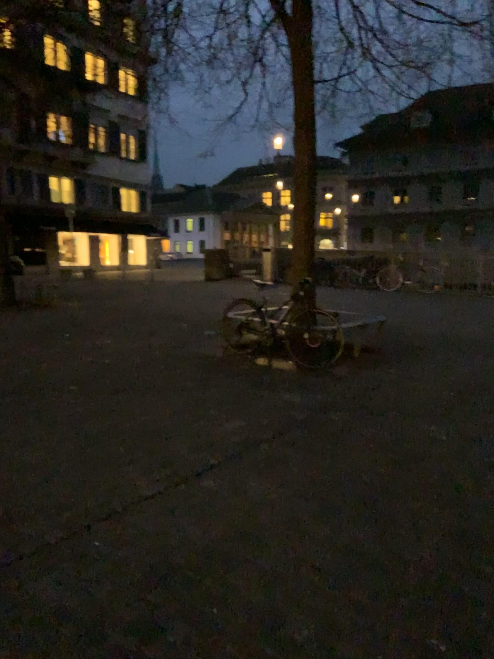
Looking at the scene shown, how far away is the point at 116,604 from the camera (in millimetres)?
2023

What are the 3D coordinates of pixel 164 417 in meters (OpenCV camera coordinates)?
(-0.63, 0.73, 4.25)

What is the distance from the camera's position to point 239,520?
2.68 meters

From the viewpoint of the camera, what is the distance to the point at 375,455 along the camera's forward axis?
3.56 m

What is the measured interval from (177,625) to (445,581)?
1095 millimetres

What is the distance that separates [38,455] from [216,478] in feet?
3.79

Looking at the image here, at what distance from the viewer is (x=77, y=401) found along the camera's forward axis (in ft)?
15.1

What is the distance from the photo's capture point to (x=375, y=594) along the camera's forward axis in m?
2.13

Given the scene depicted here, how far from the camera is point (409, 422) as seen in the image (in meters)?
4.21

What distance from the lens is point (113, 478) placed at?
3109mm

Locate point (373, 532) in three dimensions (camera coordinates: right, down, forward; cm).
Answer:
(60, 99, 259)

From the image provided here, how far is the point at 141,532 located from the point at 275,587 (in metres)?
0.72

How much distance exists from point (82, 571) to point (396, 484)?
178 centimetres

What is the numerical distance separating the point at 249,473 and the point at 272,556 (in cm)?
88

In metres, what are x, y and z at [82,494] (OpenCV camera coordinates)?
(-0.87, 0.91, 2.91)

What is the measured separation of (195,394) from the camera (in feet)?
16.0

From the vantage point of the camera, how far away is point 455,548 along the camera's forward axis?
8.17 ft
